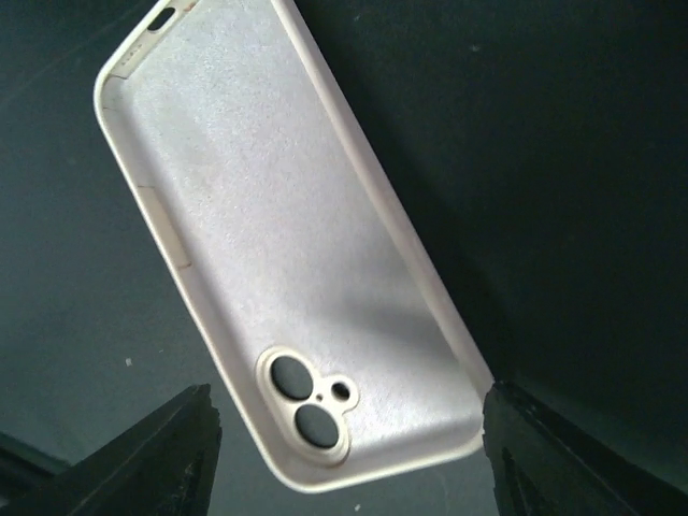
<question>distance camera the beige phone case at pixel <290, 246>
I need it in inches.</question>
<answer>4.9in</answer>
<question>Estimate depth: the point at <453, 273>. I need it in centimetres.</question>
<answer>11.2cm</answer>
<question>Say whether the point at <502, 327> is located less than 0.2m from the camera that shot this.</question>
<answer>Yes</answer>
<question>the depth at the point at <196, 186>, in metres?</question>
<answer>0.139m</answer>
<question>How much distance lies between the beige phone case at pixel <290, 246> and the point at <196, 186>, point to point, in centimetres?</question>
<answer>4.1cm</answer>
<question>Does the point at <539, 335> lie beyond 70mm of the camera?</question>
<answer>Yes</answer>
